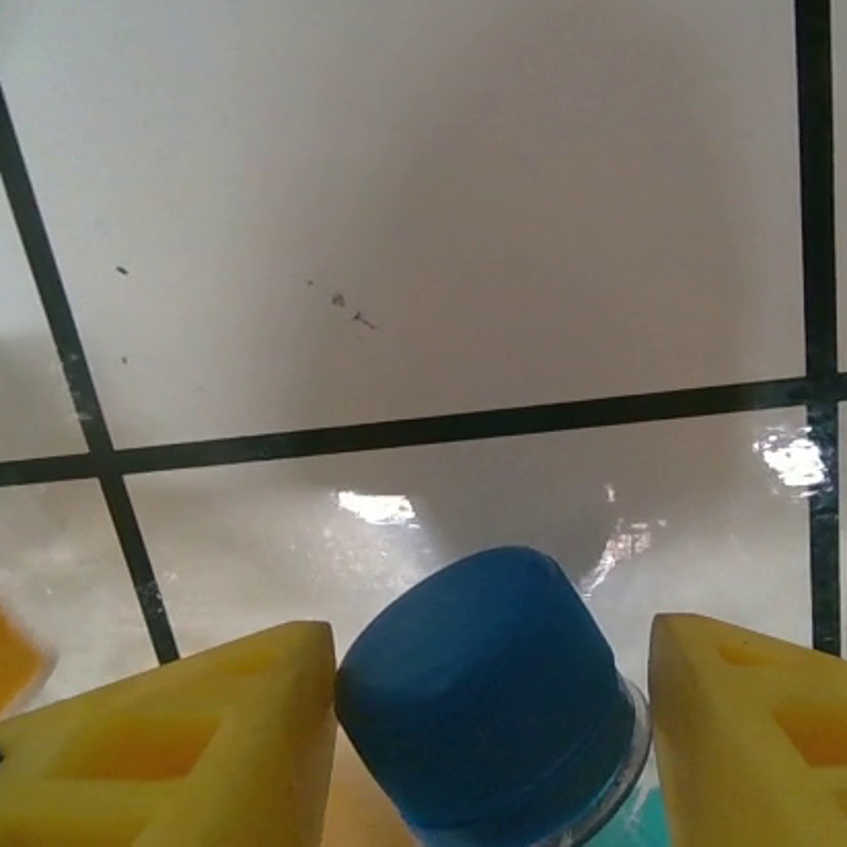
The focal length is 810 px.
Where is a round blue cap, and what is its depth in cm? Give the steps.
Pixel: (480, 673)
Edge pixels: (382, 788), (609, 644)
Size in the image = √((609 − 382)² + (788 − 644)²) = 269 px
Real size ≈ 3.0 cm
Depth = focal length × real size ÷ size in the image = 810 × 3.0 ÷ 269 = 9.0 cm
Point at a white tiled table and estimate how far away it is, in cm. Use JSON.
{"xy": [432, 169], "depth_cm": 9.9}
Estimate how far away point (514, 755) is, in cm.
8.5
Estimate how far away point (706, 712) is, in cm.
7.1
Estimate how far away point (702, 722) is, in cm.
7.3
